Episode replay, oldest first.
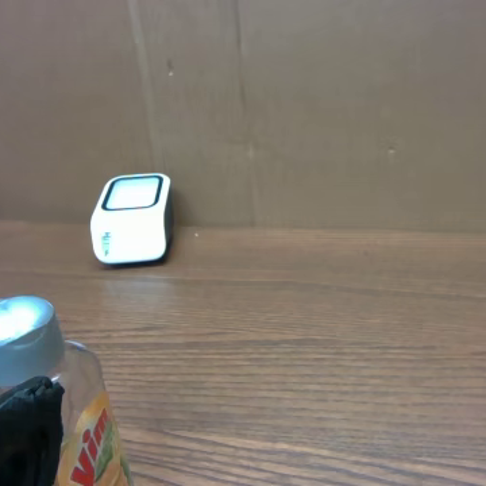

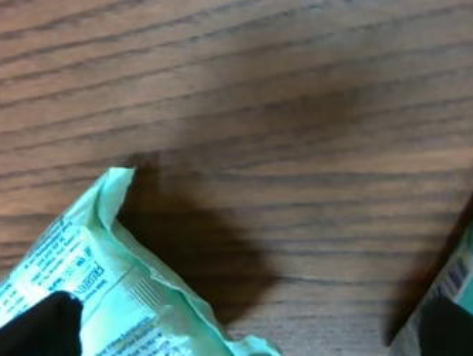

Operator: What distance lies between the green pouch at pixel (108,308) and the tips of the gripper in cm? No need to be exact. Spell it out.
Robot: Five centimetres.
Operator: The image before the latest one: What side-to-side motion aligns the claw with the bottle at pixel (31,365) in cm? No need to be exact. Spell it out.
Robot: Ten centimetres left.
